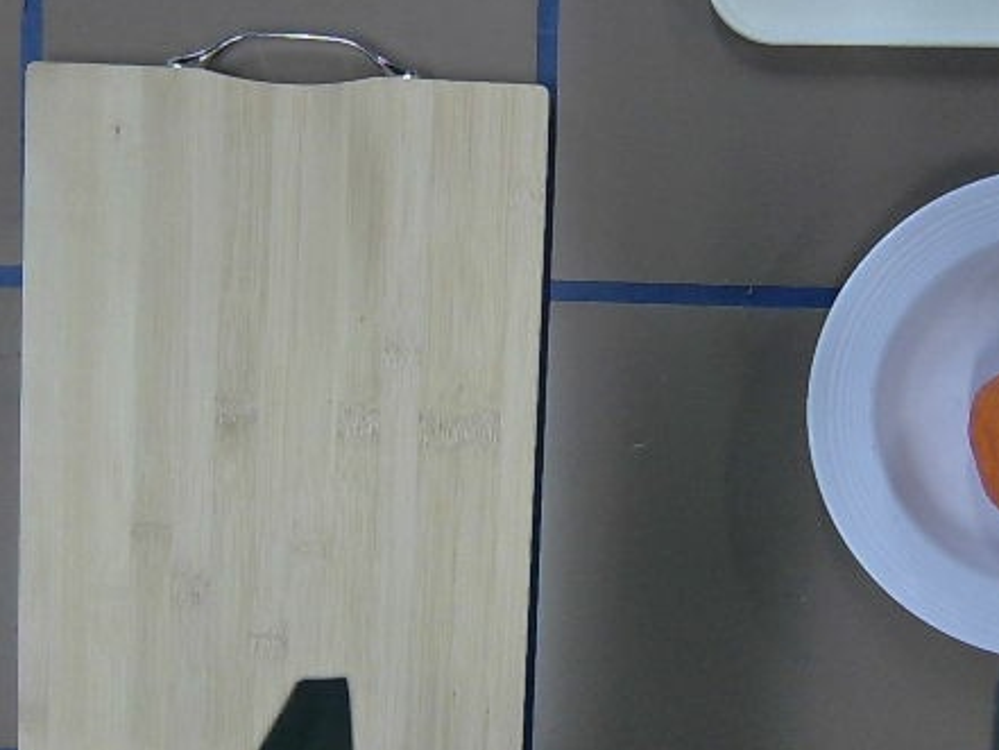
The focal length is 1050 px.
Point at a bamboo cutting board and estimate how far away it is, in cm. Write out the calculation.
Position in the image: (282, 282)
Opposite edges: (24, 413), (534, 431)
Size in pixels = sqrt((534 - 24)^2 + (431 - 413)^2) = 510 px
True size: about 24.1 cm
Depth = focal length * true size / size in pixels = 1050 * 24.1 / 510 = 49.6 cm
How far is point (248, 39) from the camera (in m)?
0.494
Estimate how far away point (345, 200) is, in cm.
49.1
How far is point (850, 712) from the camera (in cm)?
52.2
